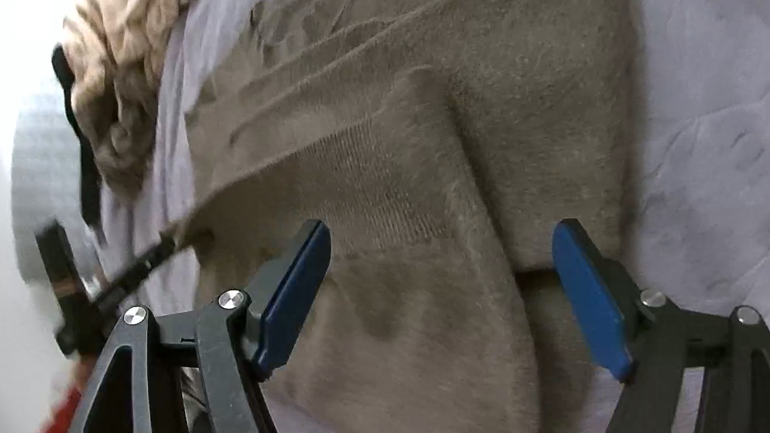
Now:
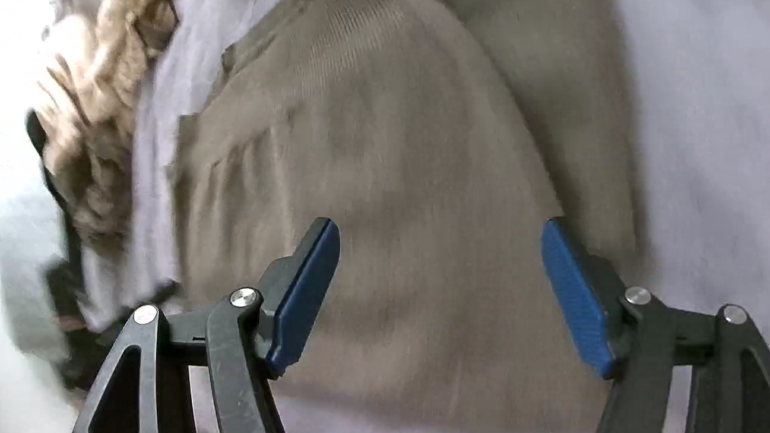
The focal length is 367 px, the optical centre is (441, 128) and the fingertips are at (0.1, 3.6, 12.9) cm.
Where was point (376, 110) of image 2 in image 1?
[390, 90]
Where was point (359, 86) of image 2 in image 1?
[377, 62]
